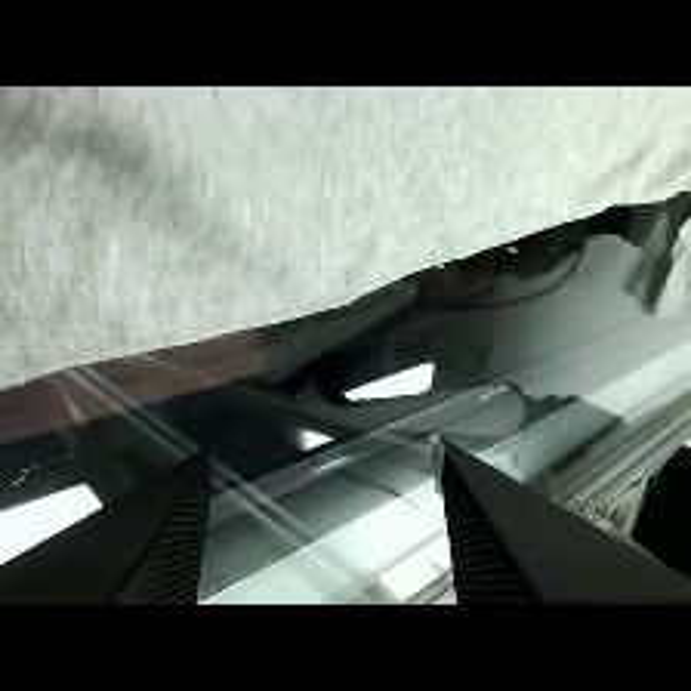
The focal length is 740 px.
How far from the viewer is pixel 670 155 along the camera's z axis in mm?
375

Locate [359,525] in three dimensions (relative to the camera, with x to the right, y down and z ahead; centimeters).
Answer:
(1.6, 7.2, 31.6)

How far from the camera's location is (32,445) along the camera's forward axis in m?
0.186

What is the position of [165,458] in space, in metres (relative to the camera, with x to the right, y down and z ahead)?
(-0.047, 0.030, 0.223)

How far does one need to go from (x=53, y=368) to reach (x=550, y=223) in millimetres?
223

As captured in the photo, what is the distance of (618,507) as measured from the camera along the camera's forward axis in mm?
565

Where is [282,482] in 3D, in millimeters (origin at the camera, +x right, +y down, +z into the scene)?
(-15, 46, 273)

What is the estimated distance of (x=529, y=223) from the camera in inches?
11.66

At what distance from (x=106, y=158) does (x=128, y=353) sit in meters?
0.046

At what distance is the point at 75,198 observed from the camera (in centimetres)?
14.9

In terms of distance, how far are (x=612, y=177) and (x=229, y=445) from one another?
21.7cm

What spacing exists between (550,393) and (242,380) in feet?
0.805

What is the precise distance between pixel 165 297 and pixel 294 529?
0.139 metres

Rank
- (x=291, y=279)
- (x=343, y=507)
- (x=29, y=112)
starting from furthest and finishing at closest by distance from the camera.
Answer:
(x=343, y=507), (x=291, y=279), (x=29, y=112)

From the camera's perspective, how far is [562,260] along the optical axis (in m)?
0.369

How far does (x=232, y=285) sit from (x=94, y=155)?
0.173 feet

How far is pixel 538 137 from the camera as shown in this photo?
27.5 centimetres

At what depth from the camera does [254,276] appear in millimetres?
194

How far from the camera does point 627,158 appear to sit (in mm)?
341

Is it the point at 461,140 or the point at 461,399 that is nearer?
the point at 461,140

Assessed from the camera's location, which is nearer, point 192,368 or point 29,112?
point 29,112

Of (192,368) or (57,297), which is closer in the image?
(57,297)

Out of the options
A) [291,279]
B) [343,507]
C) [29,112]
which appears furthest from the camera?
[343,507]
